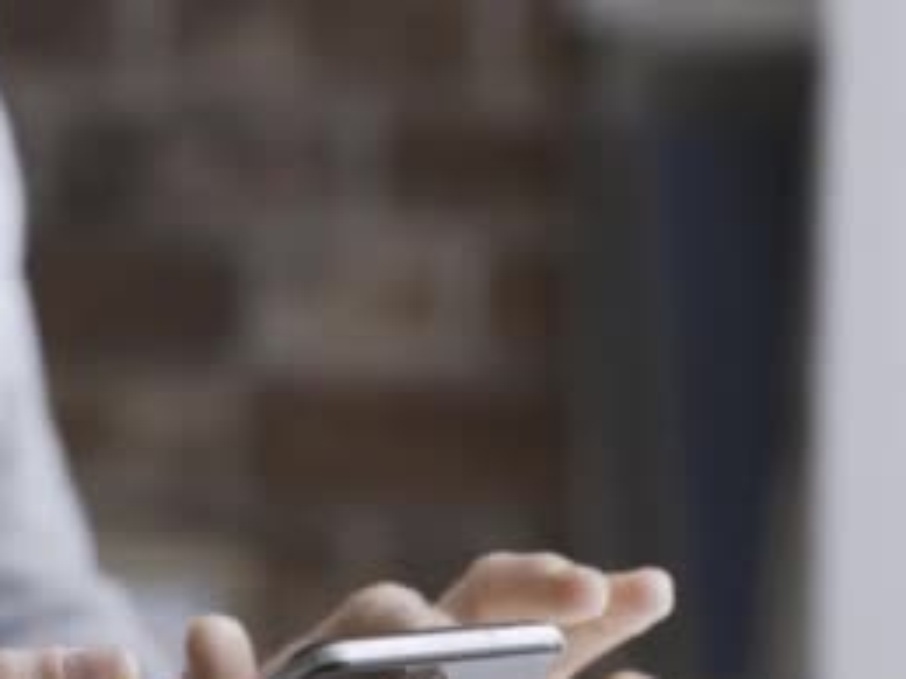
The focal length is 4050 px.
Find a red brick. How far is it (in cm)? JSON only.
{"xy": [404, 446], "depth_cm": 259.3}
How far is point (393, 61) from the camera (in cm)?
260.1
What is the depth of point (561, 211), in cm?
261.4
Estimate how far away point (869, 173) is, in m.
1.646
